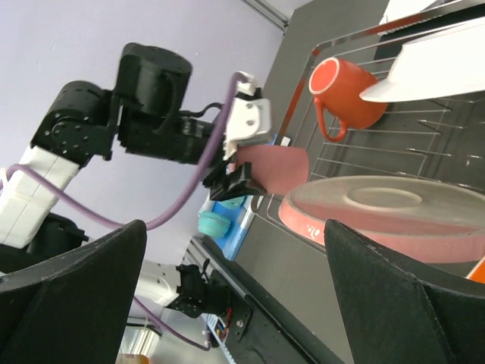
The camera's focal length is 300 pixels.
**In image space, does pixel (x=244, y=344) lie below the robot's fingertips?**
yes

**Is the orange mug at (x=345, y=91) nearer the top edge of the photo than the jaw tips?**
yes

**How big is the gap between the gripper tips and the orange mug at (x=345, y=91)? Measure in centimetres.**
about 34.2 centimetres

